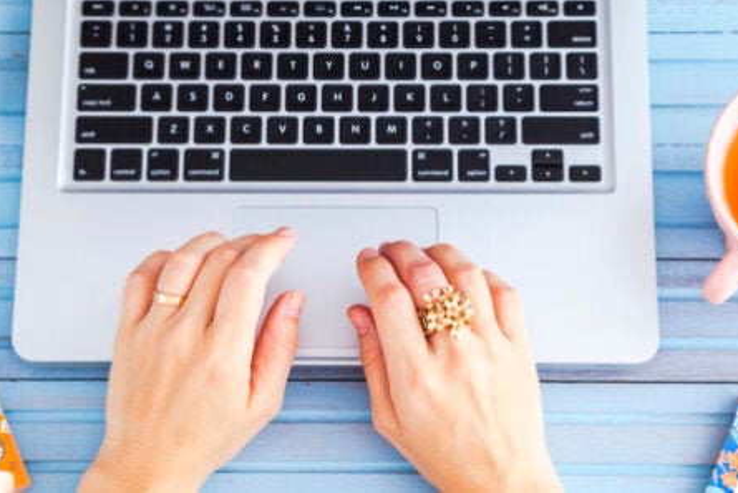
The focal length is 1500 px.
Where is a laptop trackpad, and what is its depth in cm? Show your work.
Position in the image: (332, 263)
Endpoints: (299, 361), (372, 208)
Size in the image = √((372 − 299)² + (361 − 208)²) = 170 px
True size ≈ 8.7 cm
Distance = focal length × true size ÷ size in the image = 1500 × 8.7 ÷ 170 = 76.8 cm
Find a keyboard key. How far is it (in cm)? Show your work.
Position in the image: (319, 165)
Endpoints: (229, 163), (405, 165)
Size in the image = √((405 − 229)² + (165 − 163)²) = 176 px
True size ≈ 9.1 cm
Distance = focal length × true size ÷ size in the image = 1500 × 9.1 ÷ 176 = 77.6 cm
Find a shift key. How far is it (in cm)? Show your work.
Position in the image: (115, 130)
Endpoints: (77, 130), (151, 130)
Size in the image = 151 − 77 = 74 px
True size ≈ 3.9 cm
Distance = focal length × true size ÷ size in the image = 1500 × 3.9 ÷ 74 = 79.1 cm
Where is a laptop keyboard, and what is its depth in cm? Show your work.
Position in the image: (335, 93)
Endpoints: (67, 83), (604, 93)
Size in the image = √((604 − 67)² + (93 − 83)²) = 537 px
True size ≈ 28.0 cm
Distance = focal length × true size ÷ size in the image = 1500 × 28.0 ÷ 537 = 78.2 cm
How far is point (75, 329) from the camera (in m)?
0.768
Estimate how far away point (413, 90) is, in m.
0.781
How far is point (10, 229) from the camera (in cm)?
79.8
